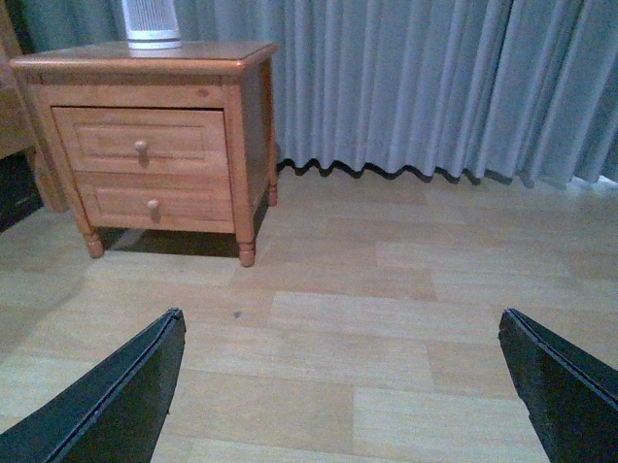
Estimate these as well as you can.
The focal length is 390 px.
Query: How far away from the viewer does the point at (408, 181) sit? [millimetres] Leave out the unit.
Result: 1484
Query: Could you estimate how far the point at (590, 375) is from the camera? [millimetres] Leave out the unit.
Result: 74
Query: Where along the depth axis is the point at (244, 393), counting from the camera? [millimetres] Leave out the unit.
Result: 689
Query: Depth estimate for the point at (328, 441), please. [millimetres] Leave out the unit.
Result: 615
